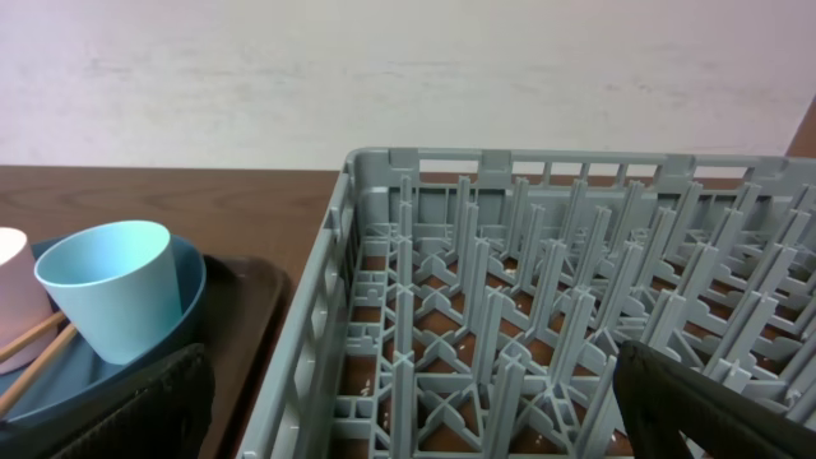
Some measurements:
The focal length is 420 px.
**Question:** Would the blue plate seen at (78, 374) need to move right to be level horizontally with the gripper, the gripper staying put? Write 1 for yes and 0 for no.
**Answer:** 1

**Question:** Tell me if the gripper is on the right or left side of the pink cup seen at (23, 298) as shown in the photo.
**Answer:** Right.

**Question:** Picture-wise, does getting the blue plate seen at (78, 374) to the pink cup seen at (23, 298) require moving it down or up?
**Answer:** Up.

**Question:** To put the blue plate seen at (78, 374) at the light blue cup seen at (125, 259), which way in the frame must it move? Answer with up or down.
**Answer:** Up.

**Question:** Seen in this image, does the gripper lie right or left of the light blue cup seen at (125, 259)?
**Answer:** Right.

